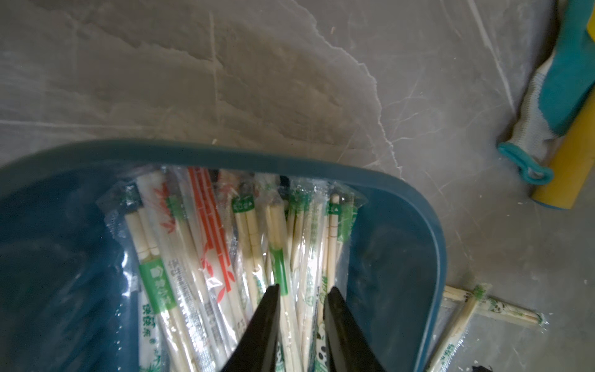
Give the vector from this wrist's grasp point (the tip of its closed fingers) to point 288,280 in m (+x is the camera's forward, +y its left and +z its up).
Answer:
(0.019, 0.005, 0.000)

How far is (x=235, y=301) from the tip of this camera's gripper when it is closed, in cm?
3.8

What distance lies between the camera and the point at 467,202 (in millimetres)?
179

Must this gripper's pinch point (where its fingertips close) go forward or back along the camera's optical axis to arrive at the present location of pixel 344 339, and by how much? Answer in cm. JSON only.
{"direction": "back", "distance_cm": 3.0}

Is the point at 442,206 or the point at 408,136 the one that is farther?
the point at 442,206

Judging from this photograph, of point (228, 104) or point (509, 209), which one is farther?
point (509, 209)

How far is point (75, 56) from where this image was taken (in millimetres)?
92

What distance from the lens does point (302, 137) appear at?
128 mm

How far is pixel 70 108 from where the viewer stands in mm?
95

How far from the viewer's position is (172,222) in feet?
0.312

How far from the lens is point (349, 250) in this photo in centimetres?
13.0

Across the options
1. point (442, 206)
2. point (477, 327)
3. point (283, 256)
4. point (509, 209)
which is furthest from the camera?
point (477, 327)

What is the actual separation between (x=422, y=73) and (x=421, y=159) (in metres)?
0.056

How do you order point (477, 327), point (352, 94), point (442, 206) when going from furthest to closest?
1. point (477, 327)
2. point (442, 206)
3. point (352, 94)

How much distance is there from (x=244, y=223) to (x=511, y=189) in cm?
24.2

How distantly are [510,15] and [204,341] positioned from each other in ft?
0.956

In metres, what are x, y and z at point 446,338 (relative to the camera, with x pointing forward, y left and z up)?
(0.208, -0.148, -0.147)

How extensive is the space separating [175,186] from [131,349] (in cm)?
9.1

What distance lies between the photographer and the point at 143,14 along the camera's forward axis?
0.095m

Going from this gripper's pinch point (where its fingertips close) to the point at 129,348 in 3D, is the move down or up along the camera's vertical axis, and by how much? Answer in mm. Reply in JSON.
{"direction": "down", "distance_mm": 33}

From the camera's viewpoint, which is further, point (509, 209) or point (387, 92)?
point (509, 209)

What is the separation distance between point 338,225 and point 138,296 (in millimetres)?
112

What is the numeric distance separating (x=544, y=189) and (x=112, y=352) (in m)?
0.339

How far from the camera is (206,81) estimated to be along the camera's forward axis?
0.107 meters

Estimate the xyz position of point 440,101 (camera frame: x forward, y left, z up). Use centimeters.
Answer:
(15.2, -10.4, 5.5)

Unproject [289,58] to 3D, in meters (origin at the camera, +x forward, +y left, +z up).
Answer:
(0.117, 0.005, 0.065)

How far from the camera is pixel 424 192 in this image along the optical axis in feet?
0.533
